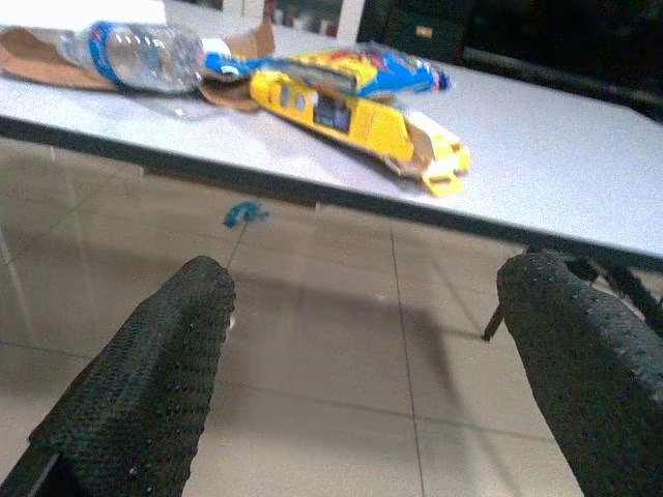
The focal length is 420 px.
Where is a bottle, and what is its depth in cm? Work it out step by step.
Position in the image: (157, 57)
Opposite edges: (56, 45), (203, 63)
Size in the image = √((203 - 56)² + (63 - 45)²) = 148 px
True size ≈ 12.7 cm
Depth = focal length · true size / size in the image = 420 · 12.7 / 148 = 36.0 cm
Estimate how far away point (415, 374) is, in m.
1.052
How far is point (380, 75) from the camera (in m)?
0.334
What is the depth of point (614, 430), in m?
0.061
